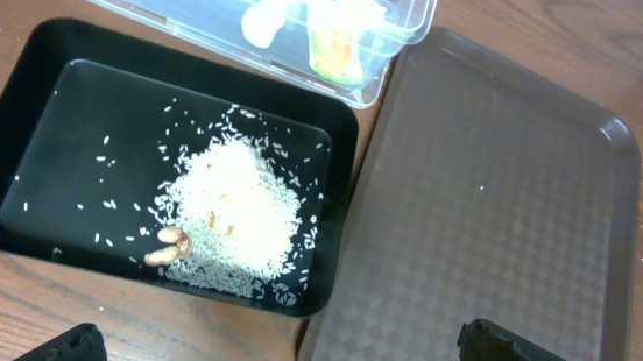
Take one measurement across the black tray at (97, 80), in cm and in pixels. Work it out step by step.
Real size ~ 18.9 cm
Edge pixels: (132, 278), (184, 54)
Apparent size = sqrt((184 - 132)**2 + (278 - 54)**2) = 230 px
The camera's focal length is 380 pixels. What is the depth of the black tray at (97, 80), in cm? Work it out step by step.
Distance from the camera = focal length * real size / apparent size = 380 * 18.9 / 230 = 31.2 cm
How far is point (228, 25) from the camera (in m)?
0.34
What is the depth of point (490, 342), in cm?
8.4
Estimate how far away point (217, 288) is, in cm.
30.4
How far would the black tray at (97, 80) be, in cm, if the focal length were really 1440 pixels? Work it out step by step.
Distance from the camera = focal length * real size / apparent size = 1440 * 18.9 / 230 = 118.3 cm
